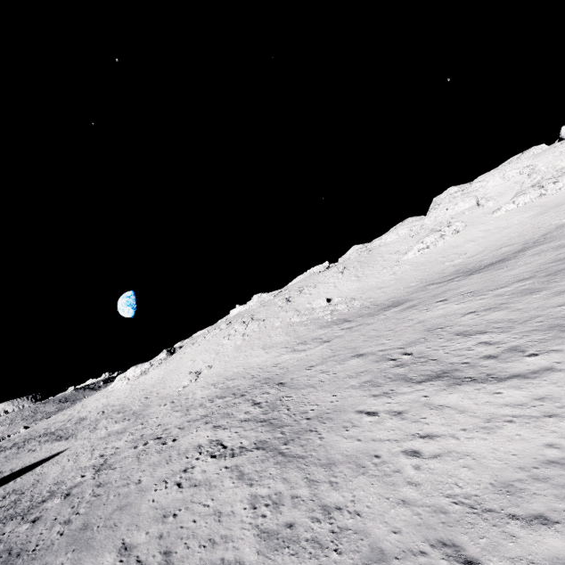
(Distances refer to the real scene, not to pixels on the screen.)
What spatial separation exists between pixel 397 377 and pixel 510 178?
202 feet

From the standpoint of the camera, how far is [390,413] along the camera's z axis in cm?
1342

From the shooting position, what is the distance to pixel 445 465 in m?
9.52

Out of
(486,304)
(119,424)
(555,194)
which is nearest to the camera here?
(486,304)

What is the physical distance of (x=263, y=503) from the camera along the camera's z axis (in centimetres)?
1086

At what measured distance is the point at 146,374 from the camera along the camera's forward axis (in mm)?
53370

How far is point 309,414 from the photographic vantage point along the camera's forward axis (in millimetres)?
16132

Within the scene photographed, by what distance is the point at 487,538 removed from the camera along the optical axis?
6.96 meters

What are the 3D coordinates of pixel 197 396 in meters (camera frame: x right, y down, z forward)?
(-9.52, 12.74, 31.77)

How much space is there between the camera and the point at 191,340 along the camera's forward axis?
61152 mm

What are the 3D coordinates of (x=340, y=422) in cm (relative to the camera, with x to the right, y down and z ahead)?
(290, 703, 1422)

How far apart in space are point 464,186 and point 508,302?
187 feet

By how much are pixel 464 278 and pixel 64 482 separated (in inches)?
1605

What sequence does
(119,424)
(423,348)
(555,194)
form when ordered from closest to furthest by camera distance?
(423,348), (119,424), (555,194)

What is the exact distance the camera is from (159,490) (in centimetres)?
1439

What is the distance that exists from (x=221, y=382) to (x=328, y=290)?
24913mm

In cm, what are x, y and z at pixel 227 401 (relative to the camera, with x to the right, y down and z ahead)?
(-474, 1029, 2453)

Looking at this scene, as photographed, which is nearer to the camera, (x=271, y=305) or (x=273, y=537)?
(x=273, y=537)

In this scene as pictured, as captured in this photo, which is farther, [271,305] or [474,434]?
[271,305]

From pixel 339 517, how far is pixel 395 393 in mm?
7208

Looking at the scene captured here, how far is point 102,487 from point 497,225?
2216 inches

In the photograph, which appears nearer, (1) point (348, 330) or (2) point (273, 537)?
(2) point (273, 537)

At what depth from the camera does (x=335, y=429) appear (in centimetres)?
1388
